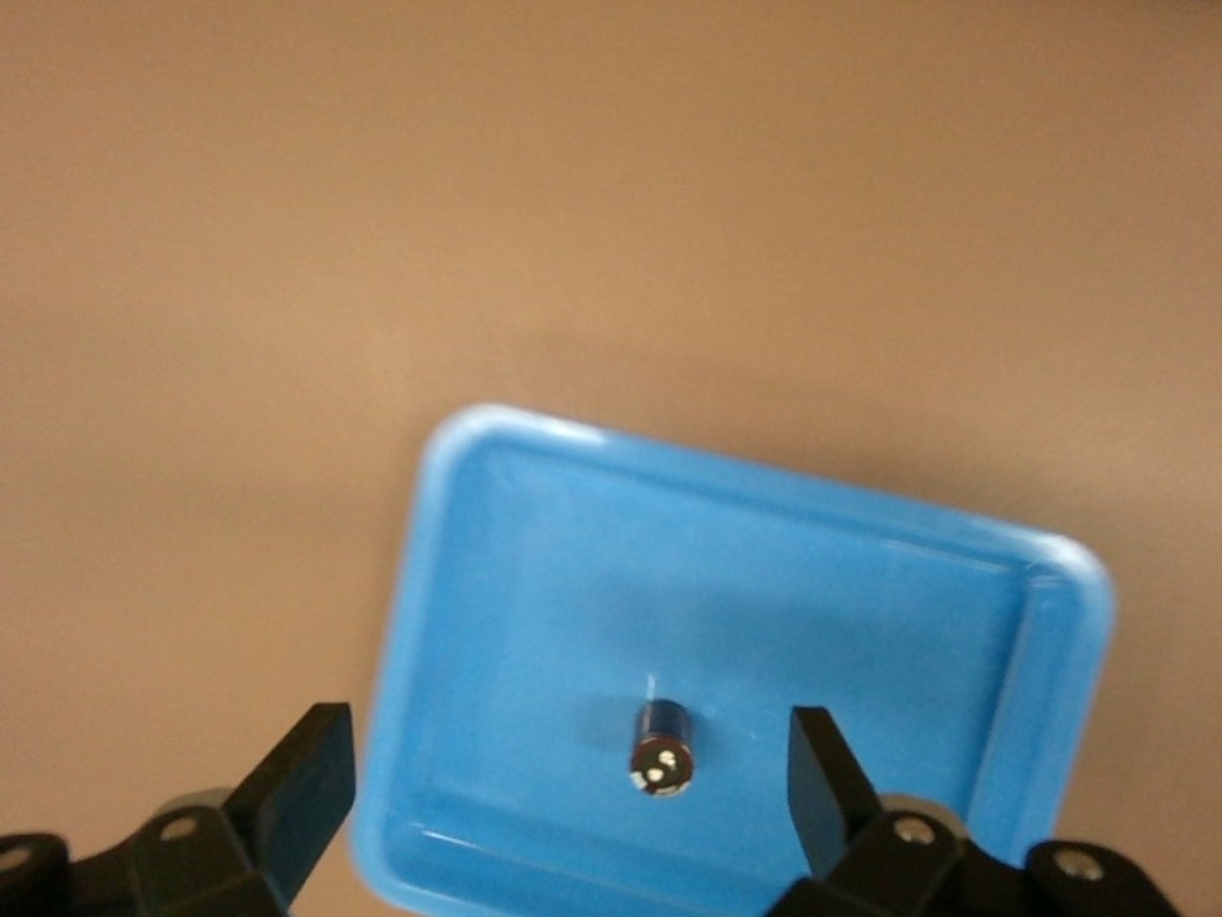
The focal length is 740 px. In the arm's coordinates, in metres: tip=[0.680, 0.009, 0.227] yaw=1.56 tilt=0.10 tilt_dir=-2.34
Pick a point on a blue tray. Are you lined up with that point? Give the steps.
Blue tray: pixel (596, 572)
Spot straight below the gripper: (628, 580)
Offset right in the picture ≈ -0.016 m
Offset up in the picture ≈ 0.004 m
Picture right, in the arm's axes = (cos(yaw), sin(yaw)) = (cos(1.56), sin(1.56)) = (0.011, 1.000)
Picture up, in the arm's axes = (-sin(yaw), cos(yaw)) = (-1.000, 0.011)
Move = offset right × picture right + offset up × picture up = -0.016 × (0.011, 1.000) + 0.004 × (-1.000, 0.011) = (-0.004, -0.016) m
Target = tip + move = (0.680, 0.009) + (-0.004, -0.016) = (0.676, -0.007) m
Length of the move = √((-0.004)² + (-0.016)²) = 0.016 m
Lined up (within 0.02 m)? 0.016 < 0.02, so yes
